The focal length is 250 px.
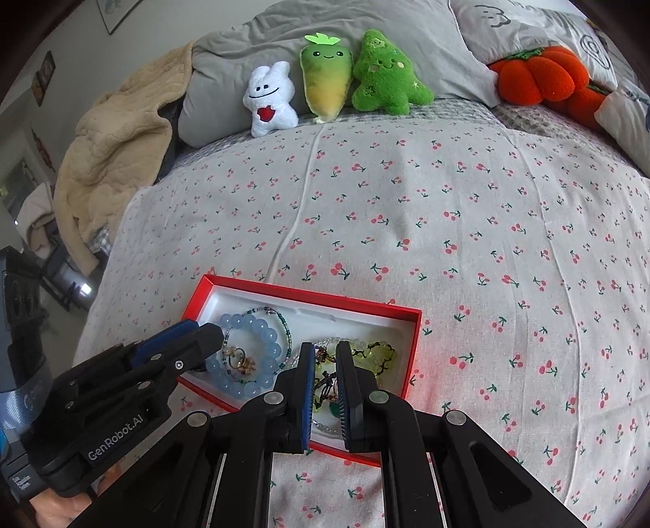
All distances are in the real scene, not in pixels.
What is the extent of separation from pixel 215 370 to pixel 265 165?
295 millimetres

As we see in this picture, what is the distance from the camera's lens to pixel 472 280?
0.607 feet

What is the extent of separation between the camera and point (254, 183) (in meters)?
0.33

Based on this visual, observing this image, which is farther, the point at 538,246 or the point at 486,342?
the point at 538,246

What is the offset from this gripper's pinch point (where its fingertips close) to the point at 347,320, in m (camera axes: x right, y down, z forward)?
(0.012, -0.014, 0.033)

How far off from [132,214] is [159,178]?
0.546 feet

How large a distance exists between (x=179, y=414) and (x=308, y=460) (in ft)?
0.43

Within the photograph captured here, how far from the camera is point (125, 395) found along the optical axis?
7.1 cm

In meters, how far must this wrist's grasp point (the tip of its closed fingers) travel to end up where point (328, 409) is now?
0.04

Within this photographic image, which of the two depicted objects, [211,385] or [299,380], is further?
[211,385]

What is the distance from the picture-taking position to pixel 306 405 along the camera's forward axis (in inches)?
3.10

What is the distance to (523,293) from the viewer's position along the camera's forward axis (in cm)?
16.7

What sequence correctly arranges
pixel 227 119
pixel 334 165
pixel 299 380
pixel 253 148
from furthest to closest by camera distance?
pixel 227 119 → pixel 253 148 → pixel 334 165 → pixel 299 380

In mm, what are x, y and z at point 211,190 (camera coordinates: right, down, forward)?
(-188, -156, 358)

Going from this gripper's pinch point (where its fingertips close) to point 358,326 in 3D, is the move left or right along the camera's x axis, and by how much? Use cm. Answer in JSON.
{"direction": "right", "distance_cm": 2.0}

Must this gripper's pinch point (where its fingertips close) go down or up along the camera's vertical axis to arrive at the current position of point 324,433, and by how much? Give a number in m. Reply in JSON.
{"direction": "down", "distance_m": 0.050}

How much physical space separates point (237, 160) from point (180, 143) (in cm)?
56.1

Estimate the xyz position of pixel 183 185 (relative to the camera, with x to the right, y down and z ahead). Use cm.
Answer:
(-27.3, -19.2, 39.5)

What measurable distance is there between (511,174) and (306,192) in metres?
0.26

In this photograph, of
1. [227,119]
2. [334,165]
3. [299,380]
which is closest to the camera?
[299,380]

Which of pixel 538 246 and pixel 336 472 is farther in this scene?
pixel 538 246

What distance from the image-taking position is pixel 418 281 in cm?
19.6

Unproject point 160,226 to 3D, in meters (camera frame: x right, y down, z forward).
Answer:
(-0.327, -0.117, 0.406)

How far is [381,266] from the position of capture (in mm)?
213

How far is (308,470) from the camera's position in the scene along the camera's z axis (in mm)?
146

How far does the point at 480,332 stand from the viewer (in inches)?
6.48

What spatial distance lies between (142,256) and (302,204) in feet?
1.15
